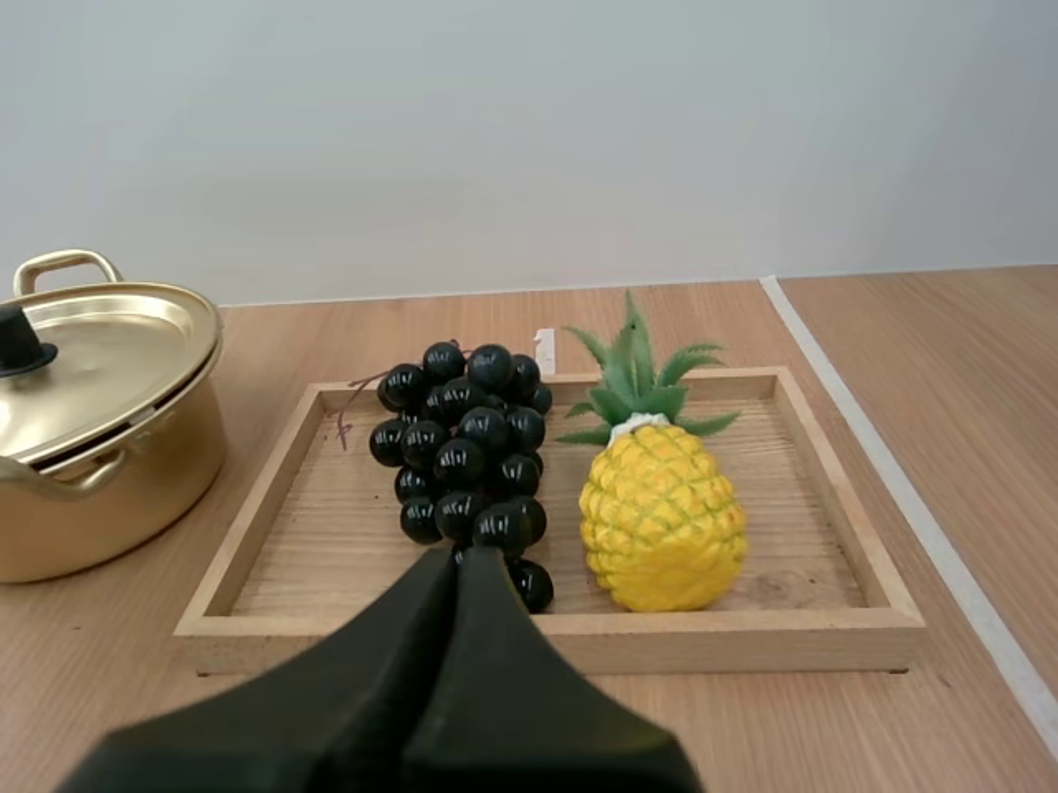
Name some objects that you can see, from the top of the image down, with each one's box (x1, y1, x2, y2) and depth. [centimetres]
gold metal pot: [0, 251, 225, 582], 25.3 cm
gold pot lid: [0, 251, 220, 464], 29.0 cm
yellow toy pineapple: [559, 294, 747, 611], 20.7 cm
black grape bunch: [370, 342, 554, 613], 25.5 cm
wooden tray: [175, 368, 924, 674], 28.4 cm

